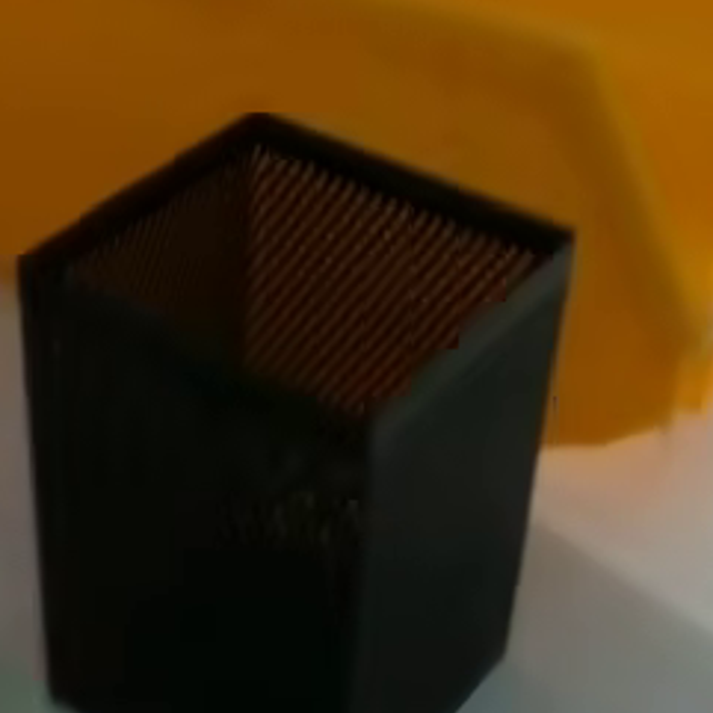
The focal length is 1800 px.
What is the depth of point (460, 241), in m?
0.340
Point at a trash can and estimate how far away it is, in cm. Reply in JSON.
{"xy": [394, 31], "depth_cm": 38.0}
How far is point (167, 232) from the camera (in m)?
0.340
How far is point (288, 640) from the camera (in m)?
0.317
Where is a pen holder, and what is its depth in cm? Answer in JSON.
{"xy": [285, 477], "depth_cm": 29.5}
